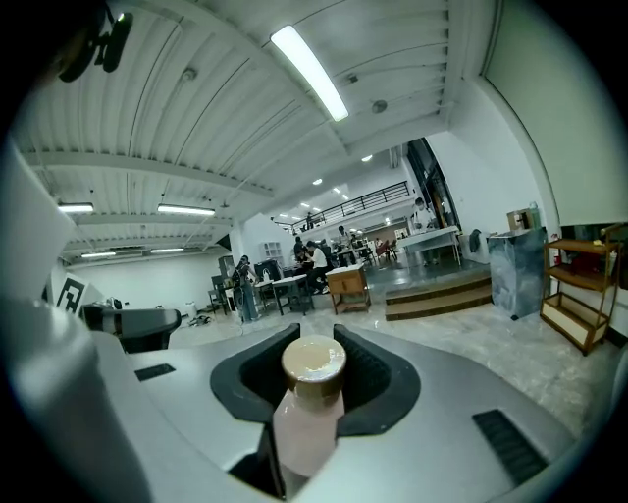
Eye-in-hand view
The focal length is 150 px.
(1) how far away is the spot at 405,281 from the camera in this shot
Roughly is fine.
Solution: Close to 94in.
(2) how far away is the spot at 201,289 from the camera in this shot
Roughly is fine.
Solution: Close to 201in.
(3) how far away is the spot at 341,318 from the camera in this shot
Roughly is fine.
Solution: Close to 90in.
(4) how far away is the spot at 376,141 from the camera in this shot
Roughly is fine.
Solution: Close to 85in.
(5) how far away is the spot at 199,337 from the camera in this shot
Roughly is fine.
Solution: Close to 100in.
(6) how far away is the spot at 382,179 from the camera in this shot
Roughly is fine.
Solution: Close to 208in.
